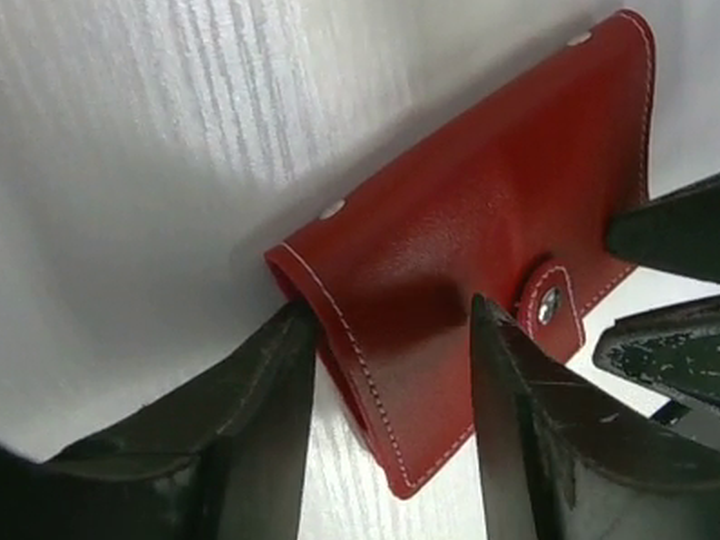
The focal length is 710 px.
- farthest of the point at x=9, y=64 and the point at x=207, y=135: The point at x=207, y=135
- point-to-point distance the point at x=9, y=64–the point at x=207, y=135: 3 cm
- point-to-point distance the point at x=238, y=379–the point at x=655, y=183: 16 cm
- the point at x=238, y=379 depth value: 10 cm
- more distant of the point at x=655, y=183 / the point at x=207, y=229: The point at x=655, y=183
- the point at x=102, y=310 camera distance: 13 cm
